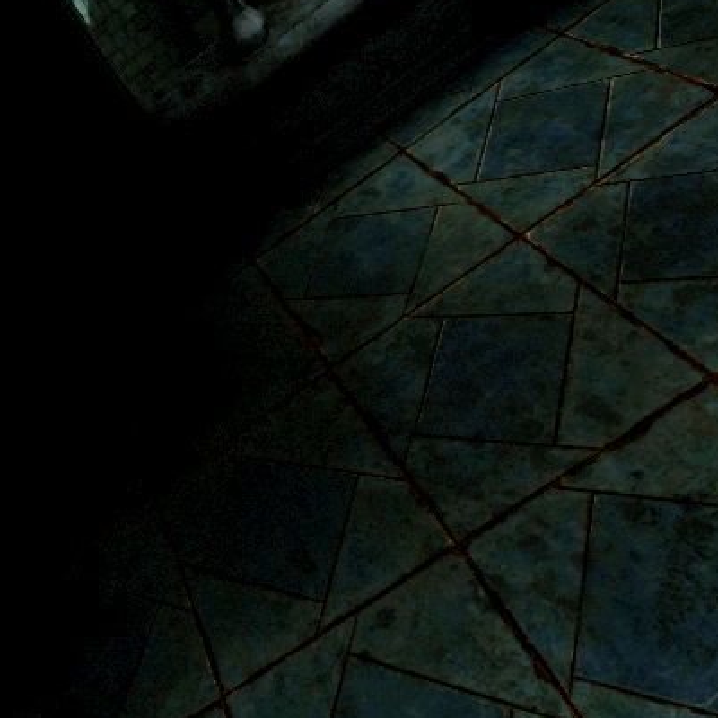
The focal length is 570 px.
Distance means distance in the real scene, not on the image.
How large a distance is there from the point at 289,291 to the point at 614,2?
307 cm

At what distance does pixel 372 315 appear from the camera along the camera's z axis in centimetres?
372

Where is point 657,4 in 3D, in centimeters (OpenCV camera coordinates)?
(197, -232, 446)

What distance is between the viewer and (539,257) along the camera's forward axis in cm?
352

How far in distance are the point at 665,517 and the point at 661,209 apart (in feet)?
5.81

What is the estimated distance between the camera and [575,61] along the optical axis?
14.5 feet

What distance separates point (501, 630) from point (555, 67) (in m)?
3.84

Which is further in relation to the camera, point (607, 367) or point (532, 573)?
point (607, 367)

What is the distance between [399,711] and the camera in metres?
2.31

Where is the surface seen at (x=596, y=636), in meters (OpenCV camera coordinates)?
(0.94, 1.12, 2.27)

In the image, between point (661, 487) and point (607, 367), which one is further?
point (607, 367)

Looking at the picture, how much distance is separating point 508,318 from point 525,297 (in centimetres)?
16

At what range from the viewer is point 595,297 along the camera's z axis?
3234 mm

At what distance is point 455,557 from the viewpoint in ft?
8.65

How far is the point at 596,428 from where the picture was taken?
2796 millimetres

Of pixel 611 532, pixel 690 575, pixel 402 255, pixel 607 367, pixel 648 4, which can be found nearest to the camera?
pixel 690 575

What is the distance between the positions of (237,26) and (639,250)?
9.53ft

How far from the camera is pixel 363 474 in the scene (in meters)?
3.06

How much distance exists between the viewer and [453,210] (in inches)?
158

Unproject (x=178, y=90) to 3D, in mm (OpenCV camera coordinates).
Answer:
(-1314, -1890, 4301)

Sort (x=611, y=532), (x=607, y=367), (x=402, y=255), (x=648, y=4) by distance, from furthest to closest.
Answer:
(x=648, y=4)
(x=402, y=255)
(x=607, y=367)
(x=611, y=532)

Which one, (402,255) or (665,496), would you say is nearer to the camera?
(665,496)

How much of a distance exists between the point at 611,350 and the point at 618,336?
0.29ft
